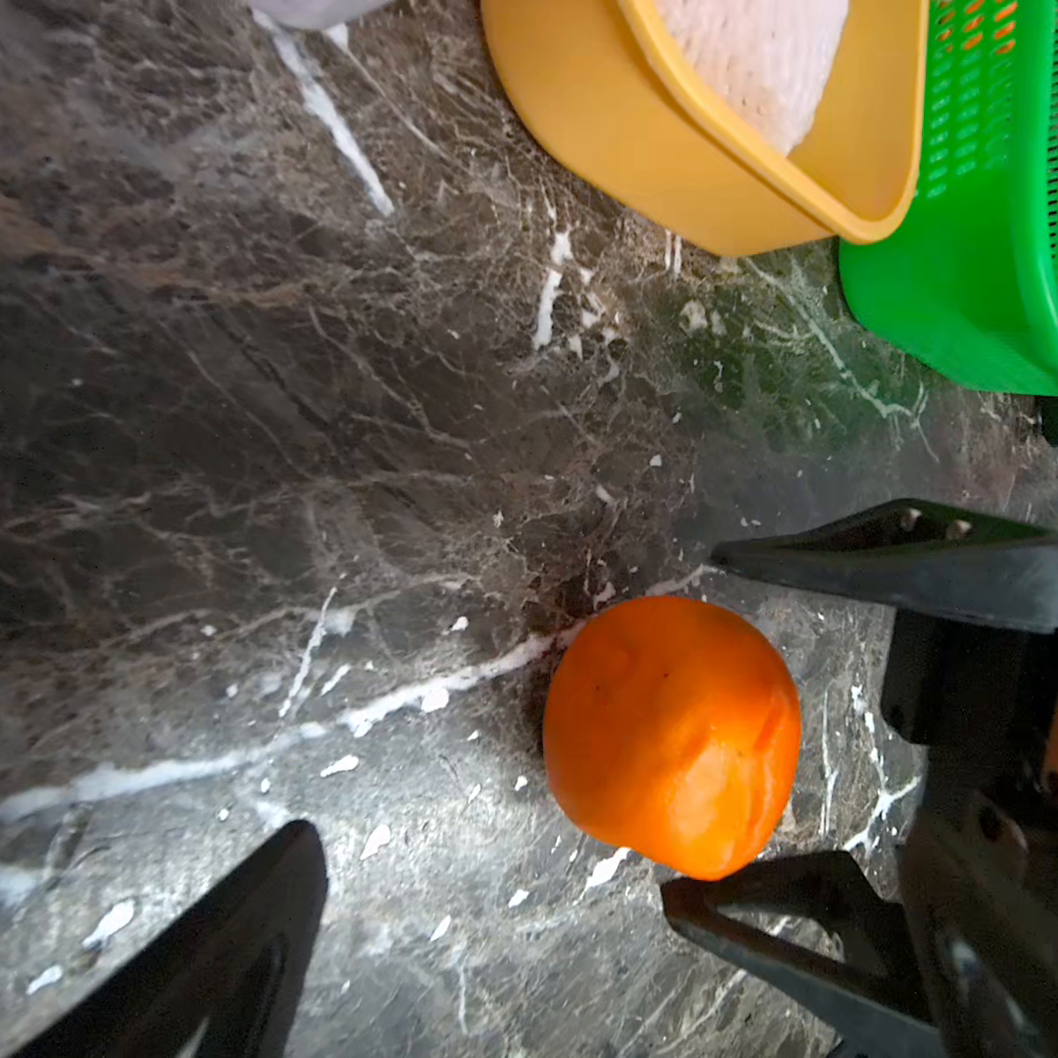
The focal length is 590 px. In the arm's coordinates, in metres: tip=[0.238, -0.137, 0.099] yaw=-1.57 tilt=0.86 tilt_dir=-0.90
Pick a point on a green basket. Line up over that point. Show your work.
Green basket: at (1011, 284)
Spot straight below the gripper: (390, 719)
Offset right in the image ≈ 0.213 m
Offset up in the image ≈ 0.137 m
Image right, in the arm's axes = (cos(yaw), sin(yaw)) = (cos(-1.57), sin(-1.57)) = (0.001, -1.000)
Image up, in the arm's axes = (-sin(yaw), cos(yaw)) = (1.000, 0.001)
Move = offset right * image right + offset up * image up = 0.213 * (0.001, -1.000) + 0.137 * (1.000, 0.001) = (0.137, -0.213) m
New position = tip + move = (0.238, -0.137) + (0.137, -0.213) = (0.375, -0.350) m
Length of the move = sqrt(0.137^2 + (-0.213)^2) = 0.253 m
Lined up to begin with (within 0.02 m)? 0.253 >= 0.02, so no
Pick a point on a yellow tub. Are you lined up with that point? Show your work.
Yellow tub: at (612, 100)
Spot straight below the gripper: (390, 719)
Offset right in the image ≈ 0.037 m
Offset up in the image ≈ 0.149 m
Image right, in the arm's axes = (cos(yaw), sin(yaw)) = (cos(-1.57), sin(-1.57)) = (0.001, -1.000)
Image up, in the arm's axes = (-sin(yaw), cos(yaw)) = (1.000, 0.001)
Move = offset right * image right + offset up * image up = 0.037 * (0.001, -1.000) + 0.149 * (1.000, 0.001) = (0.149, -0.037) m
New position = tip + move = (0.238, -0.137) + (0.149, -0.037) = (0.387, -0.174) m
Length of the move = sqrt(0.149^2 + (-0.037)^2) = 0.154 m
Lined up (within 0.02 m)? 0.154 >= 0.02, so no
